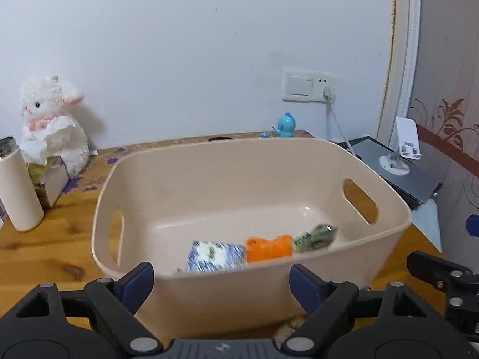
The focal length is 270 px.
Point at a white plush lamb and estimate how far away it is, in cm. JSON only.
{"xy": [51, 120], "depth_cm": 43.6}
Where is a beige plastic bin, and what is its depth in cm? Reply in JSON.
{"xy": [383, 199], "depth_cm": 26.2}
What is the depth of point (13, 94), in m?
0.46
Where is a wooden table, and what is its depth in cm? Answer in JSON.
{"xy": [33, 252], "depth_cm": 32.2}
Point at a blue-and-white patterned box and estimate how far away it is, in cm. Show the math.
Location: (215, 256)
Endpoints: (188, 256), (244, 258)
Size in pixels = sqrt((244 - 188)^2 + (258 - 256)^2) = 56 px
True size ≈ 6.5 cm
Distance = focal length * true size / size in pixels = 270 * 6.5 / 56 = 31.3 cm
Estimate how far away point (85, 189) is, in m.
0.46
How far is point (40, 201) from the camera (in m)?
0.40
